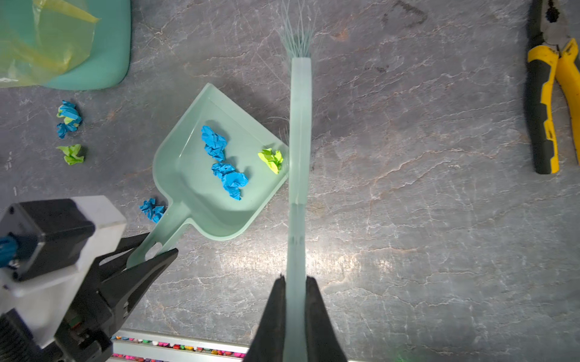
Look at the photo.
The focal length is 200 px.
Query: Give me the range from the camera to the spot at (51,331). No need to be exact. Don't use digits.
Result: One hundred thirty-four millimetres.
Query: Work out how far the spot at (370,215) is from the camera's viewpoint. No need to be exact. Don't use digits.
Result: Two hundred sixty millimetres.
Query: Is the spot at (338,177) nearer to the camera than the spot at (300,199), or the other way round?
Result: The spot at (300,199).
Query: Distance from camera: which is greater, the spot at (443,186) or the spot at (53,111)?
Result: The spot at (53,111).
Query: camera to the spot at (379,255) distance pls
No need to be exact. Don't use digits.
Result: Two hundred sixty millimetres.
